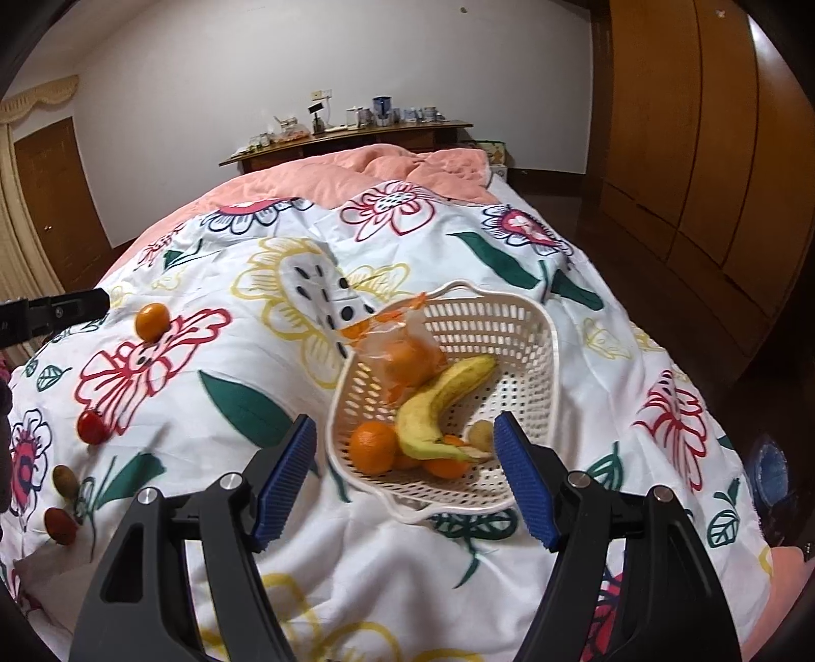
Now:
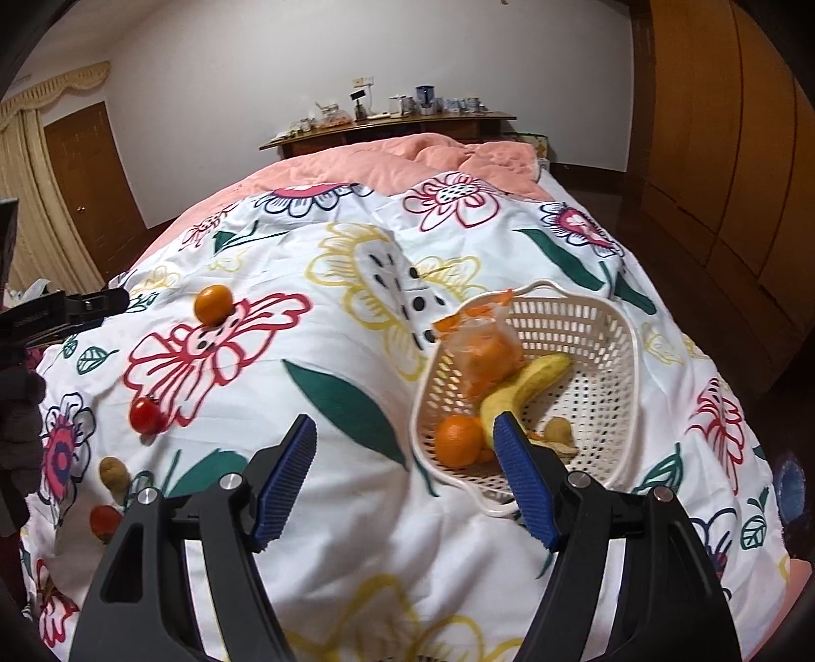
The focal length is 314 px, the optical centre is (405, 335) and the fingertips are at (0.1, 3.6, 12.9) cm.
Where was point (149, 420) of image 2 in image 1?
[93, 431]
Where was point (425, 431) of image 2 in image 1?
[343, 438]
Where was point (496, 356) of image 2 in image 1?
[410, 361]
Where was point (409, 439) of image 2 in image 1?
[324, 446]
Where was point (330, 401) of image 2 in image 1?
[237, 408]
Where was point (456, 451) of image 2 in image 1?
[368, 458]
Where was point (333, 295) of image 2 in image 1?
[253, 308]
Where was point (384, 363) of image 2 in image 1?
[298, 372]
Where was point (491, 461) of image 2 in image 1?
[415, 467]
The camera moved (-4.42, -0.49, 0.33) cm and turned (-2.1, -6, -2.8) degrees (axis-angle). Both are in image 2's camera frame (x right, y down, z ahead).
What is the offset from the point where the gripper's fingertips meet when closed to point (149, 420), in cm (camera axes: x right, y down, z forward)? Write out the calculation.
Same point in image 1: (93, 431)
Lens distortion: too large to triangulate
Depth by eye ≈ 17.0 cm
Right of the camera ≈ -19.1 cm
Down from the camera ≈ 6.4 cm
From the fingertips = (right, down, depth) - fingertips = (-19.1, 6.4, 17.0) - (0.1, 3.6, 12.9) = (-19.2, 2.8, 4.1) cm
Is that point where the fingertips would close? no
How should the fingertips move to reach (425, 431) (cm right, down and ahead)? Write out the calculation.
Same point in image 1: (343, 438)
Lens distortion: too large to triangulate
Depth by eye ≈ 24.3 cm
Right of the camera ≈ 1.6 cm
Down from the camera ≈ 7.7 cm
From the fingertips = (right, down, depth) - fingertips = (1.6, 7.7, 24.3) - (0.1, 3.6, 12.9) = (1.5, 4.1, 11.4) cm
Is that point where the fingertips would close? no
